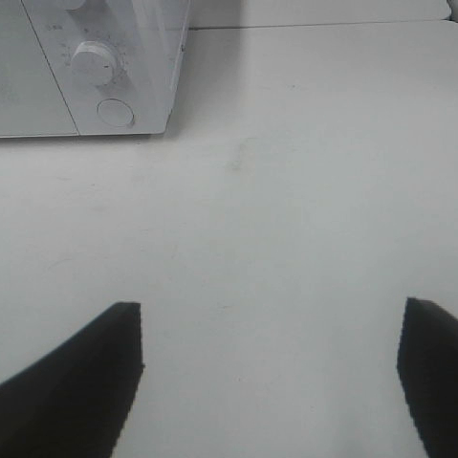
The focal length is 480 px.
Prompt: How far ahead, along the approach direction, is the small round button at pixel (114, 112) from the gripper fingers? Use metres.
Response: 0.399 m

Prompt: Quick one: is the small round button at pixel (114, 112) leftward of the tool tip?
Response: yes

